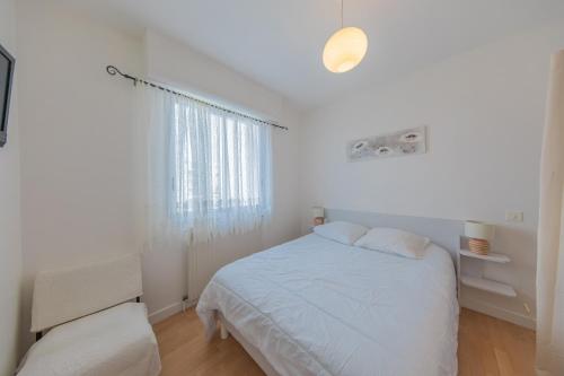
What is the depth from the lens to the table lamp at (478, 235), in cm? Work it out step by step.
Edge pixels: (478, 221), (478, 254)
True span across the view ≈ 31.6 cm
Apparent span = 254 − 221 = 33 px
Focal length ≈ 180 px
Depth = focal length × true span / apparent span = 180 × 31.6 / 33 = 172.4 cm
